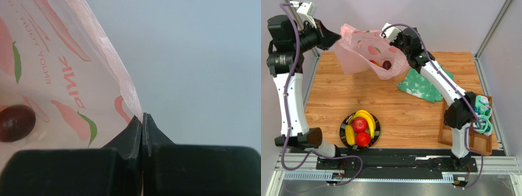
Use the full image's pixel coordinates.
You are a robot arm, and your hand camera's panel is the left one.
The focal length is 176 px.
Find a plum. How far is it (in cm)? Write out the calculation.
Pixel: (13, 122)
Opposite edges: (4, 108), (11, 141)
Size in the image = sqrt((11 - 4)^2 + (141 - 108)^2) = 34 px
Actual size: about 5.2 cm
Depth = focal length * actual size / size in the image = 176 * 5.2 / 34 = 26.9 cm
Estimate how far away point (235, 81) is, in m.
0.352
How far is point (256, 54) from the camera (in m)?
0.334
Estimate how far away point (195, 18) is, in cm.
32.4
